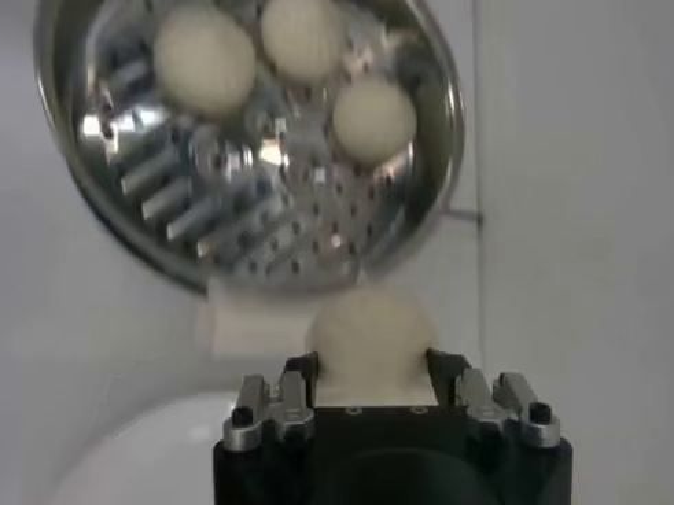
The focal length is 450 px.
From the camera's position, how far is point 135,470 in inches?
16.84

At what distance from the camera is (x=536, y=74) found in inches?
22.69

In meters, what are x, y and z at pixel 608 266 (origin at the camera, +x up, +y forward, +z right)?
(-0.015, 0.453, 0.281)

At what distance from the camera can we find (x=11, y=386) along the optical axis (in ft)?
1.356

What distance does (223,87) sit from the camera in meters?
0.335

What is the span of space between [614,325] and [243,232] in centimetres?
37.1

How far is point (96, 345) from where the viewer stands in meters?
0.441

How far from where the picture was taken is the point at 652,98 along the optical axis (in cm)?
43.8

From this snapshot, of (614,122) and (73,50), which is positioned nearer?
(73,50)

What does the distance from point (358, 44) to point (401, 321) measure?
0.271 metres

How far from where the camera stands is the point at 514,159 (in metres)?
0.592

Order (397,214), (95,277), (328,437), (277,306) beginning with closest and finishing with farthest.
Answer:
(328,437) → (277,306) → (397,214) → (95,277)

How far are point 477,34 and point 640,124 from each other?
32.1 centimetres

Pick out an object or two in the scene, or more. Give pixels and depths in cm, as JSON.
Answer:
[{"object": "perforated tray", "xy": [235, 185], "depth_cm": 36.2}]

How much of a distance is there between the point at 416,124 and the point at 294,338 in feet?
0.692

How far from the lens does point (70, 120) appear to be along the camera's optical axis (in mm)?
300

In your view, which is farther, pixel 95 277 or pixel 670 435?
pixel 95 277

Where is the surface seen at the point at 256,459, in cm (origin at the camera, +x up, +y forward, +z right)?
(-6.4, 14.0, -2.5)
